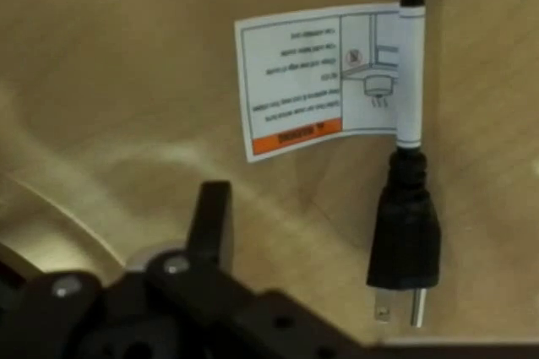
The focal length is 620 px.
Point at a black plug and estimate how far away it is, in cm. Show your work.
Position in the image: (405, 252)
Edge pixels: (374, 231), (440, 241)
Size in the image = sqrt((440 - 374)^2 + (241 - 231)^2) = 67 px
Physical size ≈ 2.3 cm
Depth = focal length * physical size / size in the image = 620 * 2.3 / 67 = 21.3 cm
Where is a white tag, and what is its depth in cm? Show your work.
Position in the image: (319, 55)
Edge pixels: (314, 10), (328, 139)
Size in the image = sqrt((328 - 314)^2 + (139 - 10)^2) = 130 px
Physical size ≈ 4.4 cm
Depth = focal length * physical size / size in the image = 620 * 4.4 / 130 = 21.0 cm
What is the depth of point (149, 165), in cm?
23.4
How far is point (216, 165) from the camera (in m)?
0.231
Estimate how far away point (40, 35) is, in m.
0.220
